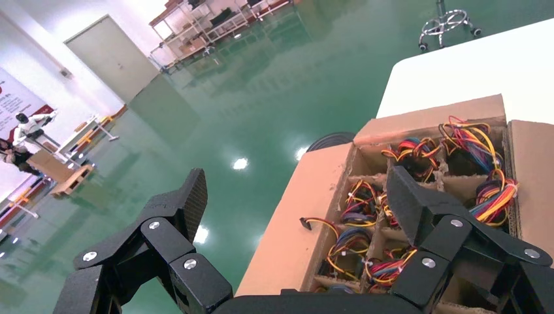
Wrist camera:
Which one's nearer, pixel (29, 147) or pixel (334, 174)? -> pixel (334, 174)
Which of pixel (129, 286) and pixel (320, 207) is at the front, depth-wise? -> pixel (129, 286)
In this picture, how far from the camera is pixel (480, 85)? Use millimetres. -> approx. 874mm
